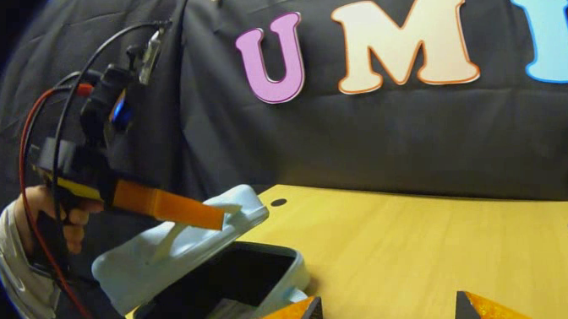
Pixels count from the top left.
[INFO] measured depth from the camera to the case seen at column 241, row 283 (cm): 49.0
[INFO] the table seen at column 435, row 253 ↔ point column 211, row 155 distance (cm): 94.2
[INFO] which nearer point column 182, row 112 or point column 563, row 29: point column 563, row 29
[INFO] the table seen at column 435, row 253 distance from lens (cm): 43.3
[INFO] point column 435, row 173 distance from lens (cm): 63.3
